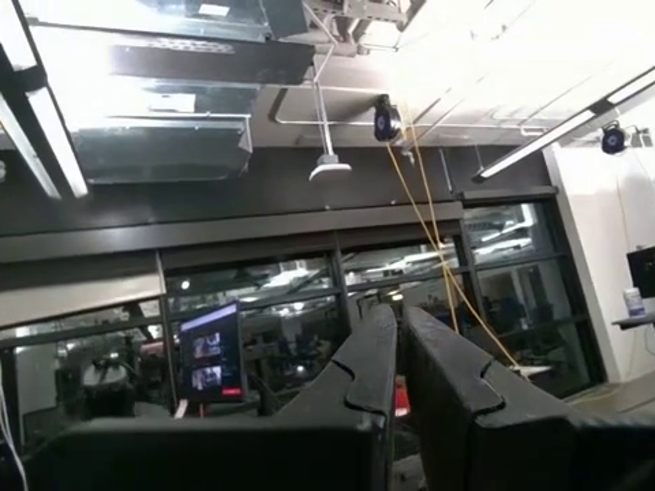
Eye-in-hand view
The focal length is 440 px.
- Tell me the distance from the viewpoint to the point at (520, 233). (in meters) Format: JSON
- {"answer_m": 5.1}
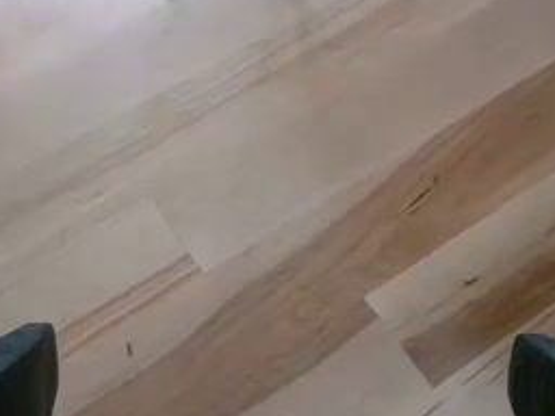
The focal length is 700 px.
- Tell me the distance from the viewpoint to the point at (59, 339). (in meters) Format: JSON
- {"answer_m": 0.3}
